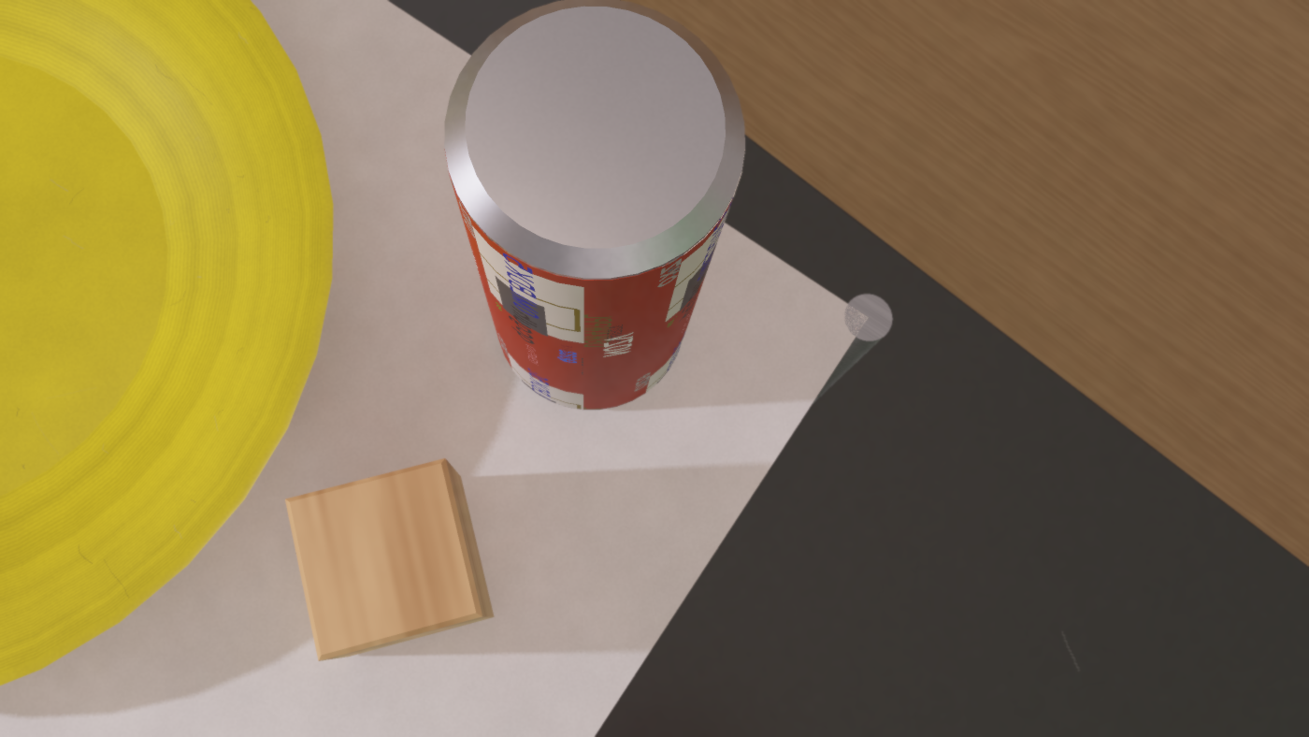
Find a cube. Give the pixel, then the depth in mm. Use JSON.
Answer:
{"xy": [388, 559], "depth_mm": 273}

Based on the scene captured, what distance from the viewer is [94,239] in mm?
322

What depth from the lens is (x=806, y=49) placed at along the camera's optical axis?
1.55 meters

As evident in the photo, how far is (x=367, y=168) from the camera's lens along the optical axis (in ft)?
1.10

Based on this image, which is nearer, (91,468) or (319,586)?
(319,586)

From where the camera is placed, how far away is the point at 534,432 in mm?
322

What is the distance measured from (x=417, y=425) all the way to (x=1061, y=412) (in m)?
0.35

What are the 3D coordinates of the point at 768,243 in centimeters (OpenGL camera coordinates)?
(5.6, 6.1, -56.3)

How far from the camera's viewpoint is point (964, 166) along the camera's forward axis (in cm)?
152.5

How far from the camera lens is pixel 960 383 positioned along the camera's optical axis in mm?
554

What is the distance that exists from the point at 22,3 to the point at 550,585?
0.22m

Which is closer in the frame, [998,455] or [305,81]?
[305,81]

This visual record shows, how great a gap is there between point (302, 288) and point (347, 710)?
0.11 meters

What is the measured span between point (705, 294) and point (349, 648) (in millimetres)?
138

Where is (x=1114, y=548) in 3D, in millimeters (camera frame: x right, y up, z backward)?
(216, -85, -541)

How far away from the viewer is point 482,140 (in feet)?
0.65

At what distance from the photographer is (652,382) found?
1.019 ft

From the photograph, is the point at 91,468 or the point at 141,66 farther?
the point at 141,66
